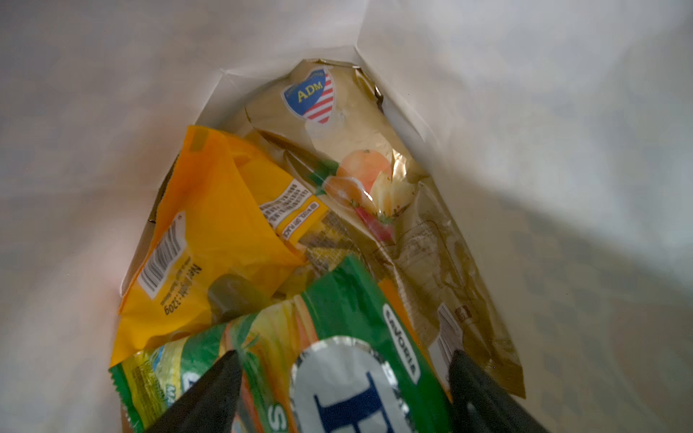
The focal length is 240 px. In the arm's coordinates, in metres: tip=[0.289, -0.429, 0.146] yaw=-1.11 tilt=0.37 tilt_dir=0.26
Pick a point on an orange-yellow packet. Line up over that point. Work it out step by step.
Orange-yellow packet: at (209, 232)
Spot straight below the gripper: (339, 363)
Gap right in the image ~ -0.055 m
Gap up in the image ~ 0.045 m
Image right, in the arm's axes = (cos(yaw), sin(yaw)) = (cos(-1.11), sin(-1.11)) = (0.445, -0.896)
Image up, in the arm's axes = (-sin(yaw), cos(yaw)) = (0.896, 0.445)
Move = gap right * image right + gap up * image up = -0.055 * (0.445, -0.896) + 0.045 * (0.896, 0.445) = (0.016, 0.069) m
New position = tip + move = (0.289, -0.429) + (0.016, 0.069) = (0.305, -0.360) m
Distance to move = sqrt(0.016**2 + 0.069**2) = 0.071 m
Lined up before the move (within 0.02 m)? 0.071 >= 0.02, so no
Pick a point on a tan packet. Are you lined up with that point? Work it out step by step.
Tan packet: at (356, 123)
Spot straight below the gripper: (339, 363)
Gap right in the image ~ 0.015 m
Gap up in the image ~ 0.100 m
Image right, in the arm's axes = (cos(yaw), sin(yaw)) = (cos(-1.11), sin(-1.11)) = (0.445, -0.896)
Image up, in the arm's axes = (-sin(yaw), cos(yaw)) = (0.896, 0.445)
Move = gap right * image right + gap up * image up = 0.015 * (0.445, -0.896) + 0.100 * (0.896, 0.445) = (0.096, 0.031) m
New position = tip + move = (0.289, -0.429) + (0.096, 0.031) = (0.385, -0.398) m
Distance to move = sqrt(0.096**2 + 0.031**2) = 0.101 m
Lined up (within 0.02 m)? 0.101 >= 0.02, so no
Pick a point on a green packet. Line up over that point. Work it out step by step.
Green packet: at (338, 311)
Spot straight below the gripper: (339, 363)
Gap right in the image ~ -0.002 m
Gap up in the image ~ 0.028 m
Image right, in the arm's axes = (cos(yaw), sin(yaw)) = (cos(-1.11), sin(-1.11)) = (0.445, -0.896)
Image up, in the arm's axes = (-sin(yaw), cos(yaw)) = (0.896, 0.445)
Move = gap right * image right + gap up * image up = -0.002 * (0.445, -0.896) + 0.028 * (0.896, 0.445) = (0.024, 0.014) m
New position = tip + move = (0.289, -0.429) + (0.024, 0.014) = (0.313, -0.415) m
Distance to move = sqrt(0.024**2 + 0.014**2) = 0.028 m
Lined up before the move (within 0.02 m)? 0.028 >= 0.02, so no
